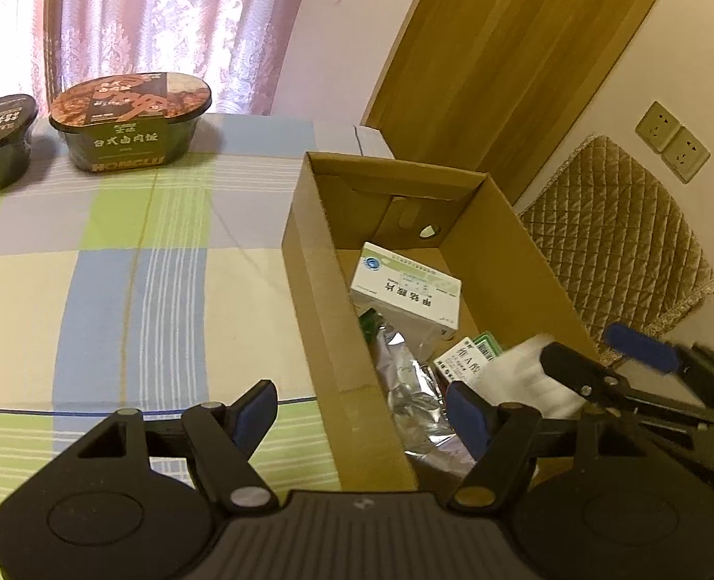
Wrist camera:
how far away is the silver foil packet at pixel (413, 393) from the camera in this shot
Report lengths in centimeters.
It's roughly 26.4 centimeters from the lens.
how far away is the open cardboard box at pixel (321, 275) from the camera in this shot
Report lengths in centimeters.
It's roughly 28.8 centimeters from the lens.
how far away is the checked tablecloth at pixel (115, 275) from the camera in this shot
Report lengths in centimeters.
It's roughly 32.6 centimeters from the lens.
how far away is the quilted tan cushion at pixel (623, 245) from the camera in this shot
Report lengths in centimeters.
It's roughly 61.3 centimeters from the lens.
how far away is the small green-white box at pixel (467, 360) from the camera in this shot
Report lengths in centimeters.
It's roughly 31.6 centimeters from the lens.
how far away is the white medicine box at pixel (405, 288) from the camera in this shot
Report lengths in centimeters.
It's roughly 40.1 centimeters from the lens.
